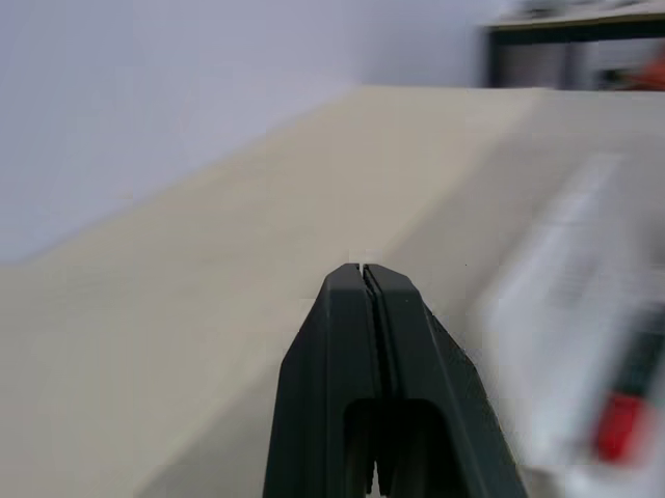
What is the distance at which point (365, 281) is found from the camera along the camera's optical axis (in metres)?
0.08

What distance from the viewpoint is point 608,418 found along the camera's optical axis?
186 millimetres

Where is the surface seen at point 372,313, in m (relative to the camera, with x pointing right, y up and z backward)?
(0.007, -0.011, -0.072)

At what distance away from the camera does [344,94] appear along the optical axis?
0.81 m

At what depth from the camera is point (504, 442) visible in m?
0.06

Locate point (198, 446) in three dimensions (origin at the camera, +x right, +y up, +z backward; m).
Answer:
(-0.076, -0.113, -0.234)

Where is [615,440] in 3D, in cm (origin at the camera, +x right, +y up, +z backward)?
(12.5, -8.4, -17.7)

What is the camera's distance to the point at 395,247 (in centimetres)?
37.0

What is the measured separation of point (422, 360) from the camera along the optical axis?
62 millimetres

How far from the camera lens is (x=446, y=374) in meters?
0.06

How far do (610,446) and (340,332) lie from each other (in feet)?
0.58

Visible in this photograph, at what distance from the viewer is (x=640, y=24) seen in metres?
0.87

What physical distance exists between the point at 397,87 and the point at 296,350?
0.86 m

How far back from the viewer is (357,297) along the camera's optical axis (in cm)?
7.4

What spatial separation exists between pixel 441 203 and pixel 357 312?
0.37m
